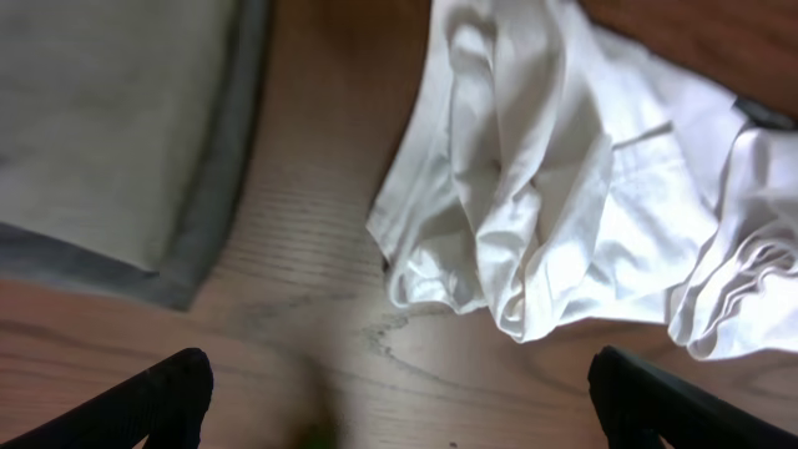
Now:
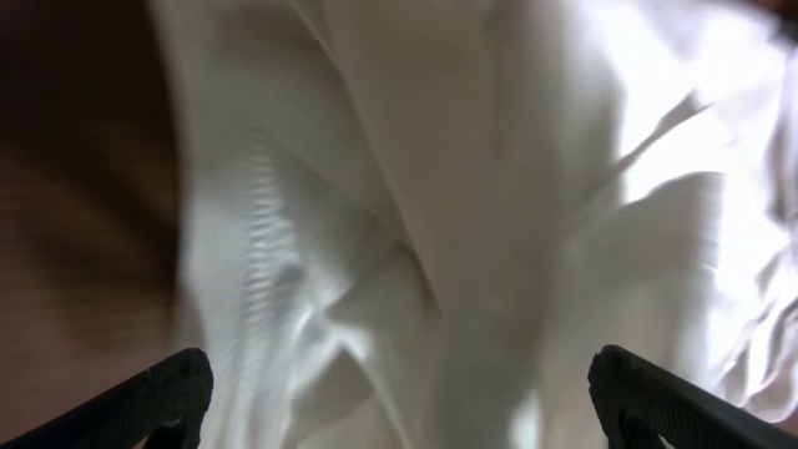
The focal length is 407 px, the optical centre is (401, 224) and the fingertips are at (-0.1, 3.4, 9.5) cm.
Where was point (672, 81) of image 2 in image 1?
[656, 116]
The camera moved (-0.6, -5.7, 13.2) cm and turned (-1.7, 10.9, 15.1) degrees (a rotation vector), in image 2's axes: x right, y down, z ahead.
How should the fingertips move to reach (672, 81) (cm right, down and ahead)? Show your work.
Match in image 1: (656, 116)
Lens distortion: small
Without the rotation = (656, 116) rotated by (1.7, -10.9, -15.1) degrees = (527, 64)
Disparity in x = 527 − 672 = -145 px
Pixels from centre = 527 − 401 = 126 px
Depth = (focal length × move right − pixels from centre × move ahead) / disparity = (407 × (-0.6) − 126 × 13.2) / (-145) = (-244.2 − 1663.2) / (-145) = -1907.4 / (-145) = 13.2 cm
Right of the camera ≈ 9.0 cm
Down from the camera ≈ -4.7 cm
From the fingertips = (right, down, depth) − fingertips = (9.0, -4.7, 13.2) − (-0.1, 3.4, 9.5) = (9.1, -8.1, 3.7) cm
Would the fingertips close on that exact spot? no
